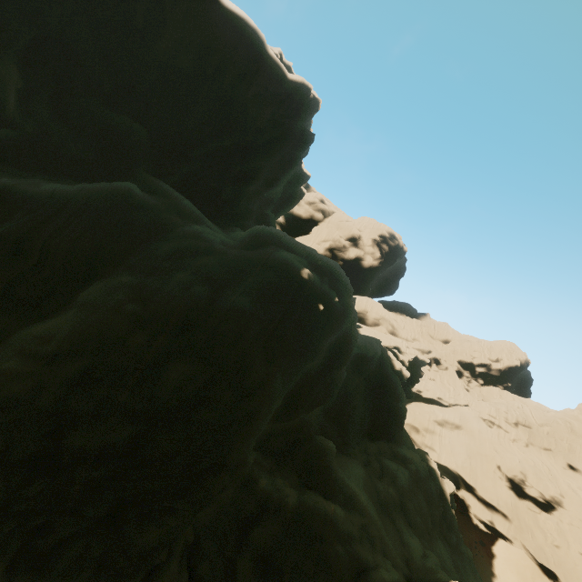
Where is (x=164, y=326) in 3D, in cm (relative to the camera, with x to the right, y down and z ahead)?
(-600, 170, 1377)

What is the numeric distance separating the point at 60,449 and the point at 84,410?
5.54 ft

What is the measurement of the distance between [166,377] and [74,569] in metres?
8.79

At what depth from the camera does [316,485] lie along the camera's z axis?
19641mm

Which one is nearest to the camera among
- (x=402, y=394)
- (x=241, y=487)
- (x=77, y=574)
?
(x=77, y=574)

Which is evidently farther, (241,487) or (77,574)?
(241,487)

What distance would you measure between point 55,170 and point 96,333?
53.3ft

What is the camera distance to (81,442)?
1127cm

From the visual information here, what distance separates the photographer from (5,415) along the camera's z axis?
1111 cm

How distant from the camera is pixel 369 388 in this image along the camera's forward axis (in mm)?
30047

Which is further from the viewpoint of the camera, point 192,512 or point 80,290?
point 80,290

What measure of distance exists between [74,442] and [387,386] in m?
27.6

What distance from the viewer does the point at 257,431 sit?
1407 centimetres

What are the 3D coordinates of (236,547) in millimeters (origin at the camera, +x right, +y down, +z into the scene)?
(-3062, 14539, 16469)

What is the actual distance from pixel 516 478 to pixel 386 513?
33.7m

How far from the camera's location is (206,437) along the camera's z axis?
12.5 m

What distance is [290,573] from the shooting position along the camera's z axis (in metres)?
15.1

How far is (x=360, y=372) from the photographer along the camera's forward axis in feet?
95.6

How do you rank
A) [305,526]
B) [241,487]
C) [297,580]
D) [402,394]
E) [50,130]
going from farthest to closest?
[402,394], [50,130], [241,487], [305,526], [297,580]

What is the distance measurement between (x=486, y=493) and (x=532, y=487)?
5.88m

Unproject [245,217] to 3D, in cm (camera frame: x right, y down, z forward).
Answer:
(-495, -789, 3136)

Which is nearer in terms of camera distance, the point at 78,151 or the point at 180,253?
the point at 180,253

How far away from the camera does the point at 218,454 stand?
13438 mm
